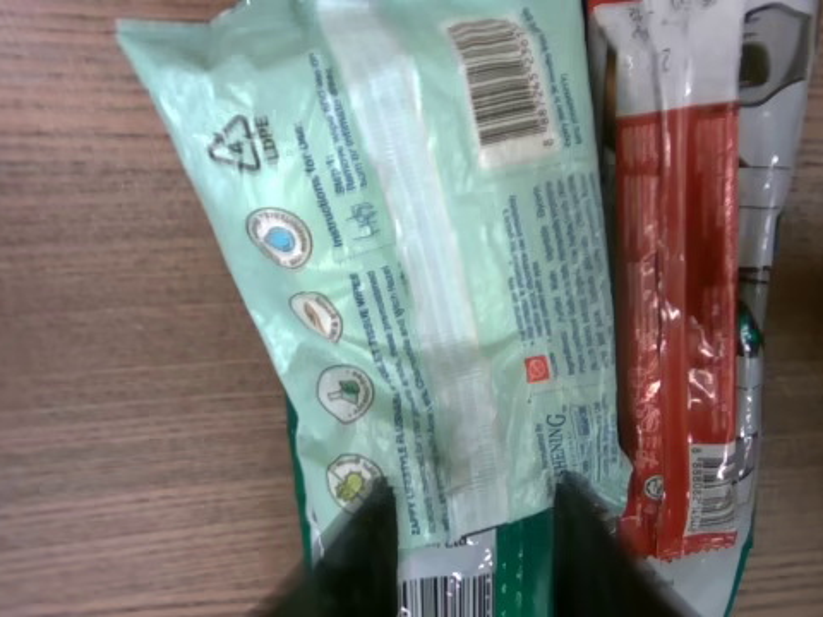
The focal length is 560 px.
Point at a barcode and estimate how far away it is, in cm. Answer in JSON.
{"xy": [491, 41], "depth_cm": 10.3}
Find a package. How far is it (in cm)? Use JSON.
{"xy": [381, 120], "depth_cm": 10.0}
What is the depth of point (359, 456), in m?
0.12
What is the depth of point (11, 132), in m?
0.12
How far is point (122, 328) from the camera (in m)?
0.13
